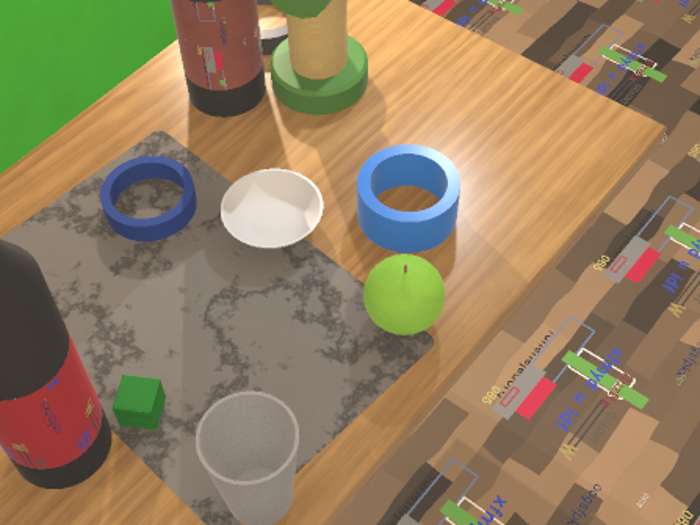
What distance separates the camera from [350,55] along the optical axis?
1109mm

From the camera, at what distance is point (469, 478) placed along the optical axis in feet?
5.040

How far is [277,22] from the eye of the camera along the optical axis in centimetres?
119.8

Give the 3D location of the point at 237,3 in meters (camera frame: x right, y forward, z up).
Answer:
(-0.112, 0.995, 0.257)

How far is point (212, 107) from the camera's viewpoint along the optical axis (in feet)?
3.590

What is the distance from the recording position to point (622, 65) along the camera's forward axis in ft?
6.864

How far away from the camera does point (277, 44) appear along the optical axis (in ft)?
3.789

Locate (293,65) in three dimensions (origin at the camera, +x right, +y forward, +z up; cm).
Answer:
(-6.2, 109.1, 21.5)

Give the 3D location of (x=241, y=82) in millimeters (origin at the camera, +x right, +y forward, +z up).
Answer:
(-116, 1072, 193)

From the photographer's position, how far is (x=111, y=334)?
36.68 inches

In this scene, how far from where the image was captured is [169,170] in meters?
1.033

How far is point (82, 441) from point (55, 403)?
0.231ft

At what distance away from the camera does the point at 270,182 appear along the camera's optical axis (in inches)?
40.33
